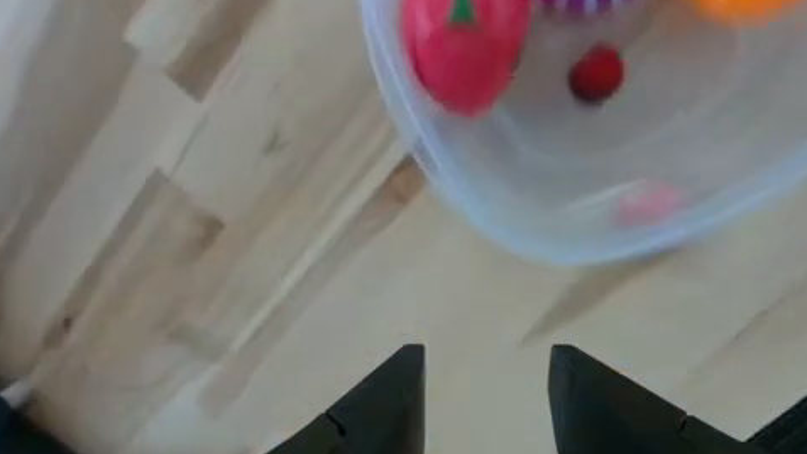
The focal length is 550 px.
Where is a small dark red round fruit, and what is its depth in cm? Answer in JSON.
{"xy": [596, 77], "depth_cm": 23.3}
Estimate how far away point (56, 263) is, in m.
0.289
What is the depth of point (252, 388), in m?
0.304
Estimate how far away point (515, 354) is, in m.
0.282
